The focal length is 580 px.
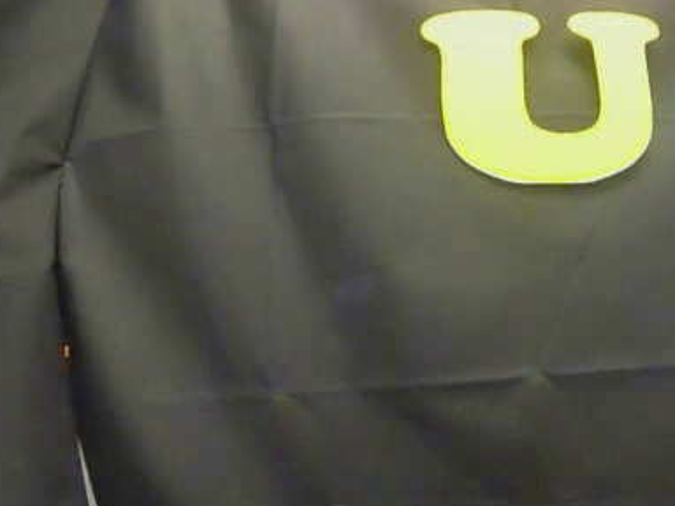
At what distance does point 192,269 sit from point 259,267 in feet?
0.279

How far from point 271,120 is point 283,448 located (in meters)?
0.491

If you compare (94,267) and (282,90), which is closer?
(94,267)

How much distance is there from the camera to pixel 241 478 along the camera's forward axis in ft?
2.193

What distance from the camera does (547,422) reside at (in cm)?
66.0

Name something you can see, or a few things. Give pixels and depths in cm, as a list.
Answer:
- black cloth wall [445,448]: 67.2 cm

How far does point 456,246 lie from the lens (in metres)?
0.725

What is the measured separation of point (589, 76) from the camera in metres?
0.745

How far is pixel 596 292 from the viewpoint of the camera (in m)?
0.684

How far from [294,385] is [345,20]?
603 millimetres

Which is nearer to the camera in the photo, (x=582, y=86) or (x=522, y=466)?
(x=522, y=466)

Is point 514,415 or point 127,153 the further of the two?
point 127,153

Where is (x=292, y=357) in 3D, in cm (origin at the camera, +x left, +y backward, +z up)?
(5.7, -70.4, -14.4)

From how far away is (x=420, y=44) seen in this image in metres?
0.795

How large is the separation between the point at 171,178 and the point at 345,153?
228 millimetres

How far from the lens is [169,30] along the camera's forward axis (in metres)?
0.799

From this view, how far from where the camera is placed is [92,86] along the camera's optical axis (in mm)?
774

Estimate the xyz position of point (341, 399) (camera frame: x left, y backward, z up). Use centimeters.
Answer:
(-0.2, -69.5, -20.6)
